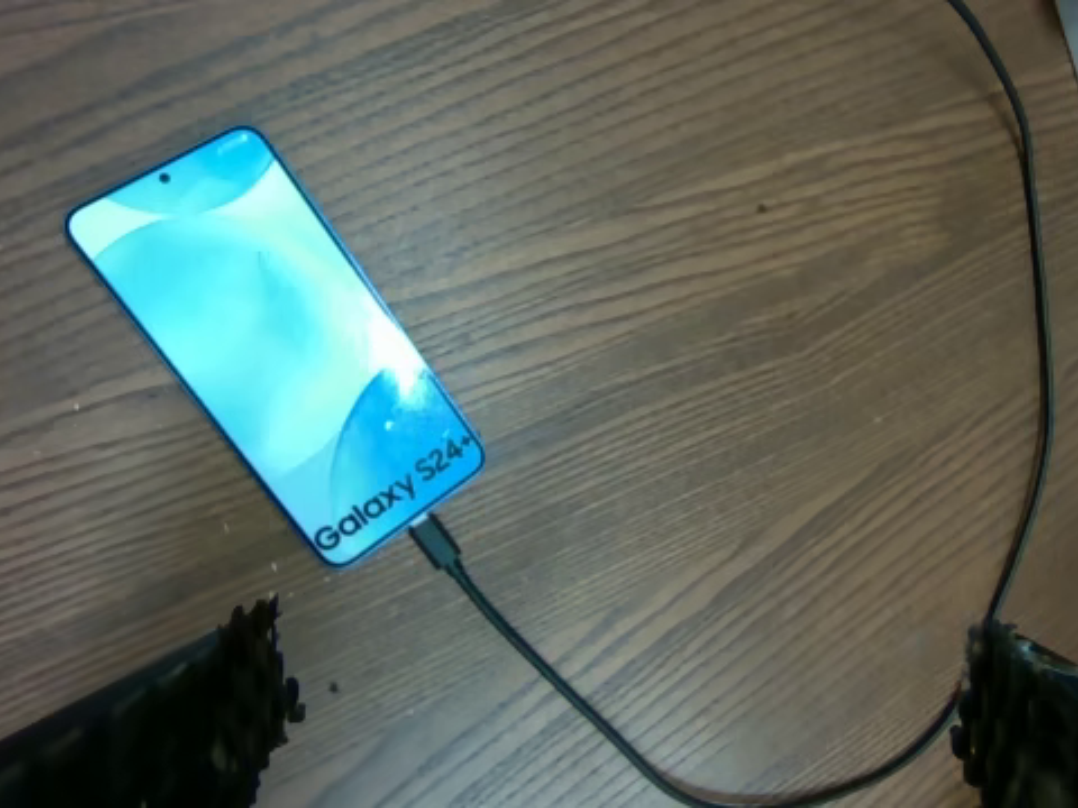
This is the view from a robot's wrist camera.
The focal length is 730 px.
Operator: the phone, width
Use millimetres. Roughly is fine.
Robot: 75
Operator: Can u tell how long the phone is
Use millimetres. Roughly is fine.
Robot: 157
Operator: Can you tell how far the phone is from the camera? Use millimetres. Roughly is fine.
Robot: 263
